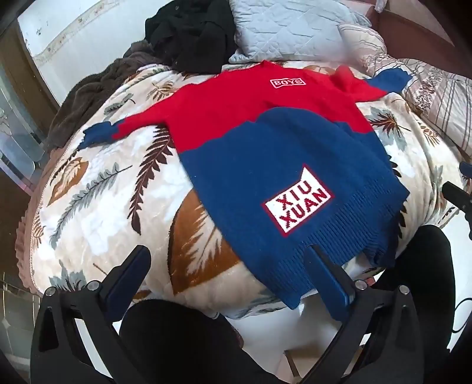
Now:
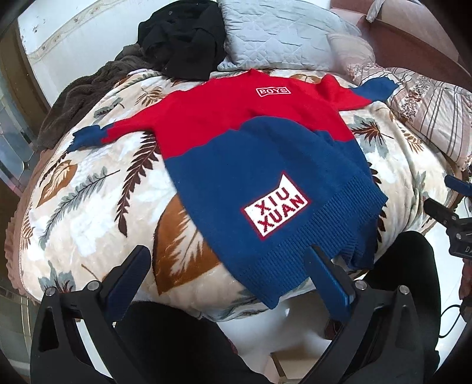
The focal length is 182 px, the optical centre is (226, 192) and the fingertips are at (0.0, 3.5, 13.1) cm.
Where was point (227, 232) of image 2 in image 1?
[247, 228]
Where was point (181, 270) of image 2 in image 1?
[198, 269]
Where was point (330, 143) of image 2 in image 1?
[350, 135]
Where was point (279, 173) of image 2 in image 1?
[300, 166]
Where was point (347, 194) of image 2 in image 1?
[370, 187]
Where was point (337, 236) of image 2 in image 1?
[360, 232]
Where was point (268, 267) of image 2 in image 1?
[291, 266]
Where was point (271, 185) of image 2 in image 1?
[292, 179]
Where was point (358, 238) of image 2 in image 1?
[380, 234]
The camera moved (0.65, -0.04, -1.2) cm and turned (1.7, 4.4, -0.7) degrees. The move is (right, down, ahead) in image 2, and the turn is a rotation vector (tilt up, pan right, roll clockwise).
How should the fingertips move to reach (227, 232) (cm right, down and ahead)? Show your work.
In image 1: (247, 228)
Lens distortion: small
Without the rotation = (247, 228) rotated by (-1.7, -4.4, 0.7) degrees = (233, 234)
Disparity in x = 233 - 227 = 6 px, too small to triangulate
Depth by eye: about 20.1 cm
Right of the camera = (x - centre x) * depth / focal length = (227 - 226) * 20.1 / 182 = 0.1 cm
Down from the camera = (y - centre y) * depth / focal length = (232 - 192) * 20.1 / 182 = 4.4 cm
Offset = (right, down, depth) - fingertips = (0.1, 4.4, 20.1) - (0.0, 3.5, 13.1) = (0.1, 0.9, 7.0) cm
If I closed now, would that point be between the fingertips? no
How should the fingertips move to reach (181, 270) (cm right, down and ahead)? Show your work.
In image 1: (198, 269)
Lens distortion: small
Without the rotation = (198, 269) rotated by (-1.7, -4.4, 0.7) degrees = (182, 276)
Disparity in y = 276 - 270 = 6 px, too small to triangulate
Depth by eye: about 19.2 cm
Right of the camera: about -5.2 cm
Down from the camera: about 9.0 cm
Offset = (right, down, depth) - fingertips = (-5.2, 9.0, 19.2) - (0.0, 3.5, 13.1) = (-5.2, 5.5, 6.1) cm
If I closed now, would that point be between the fingertips? no
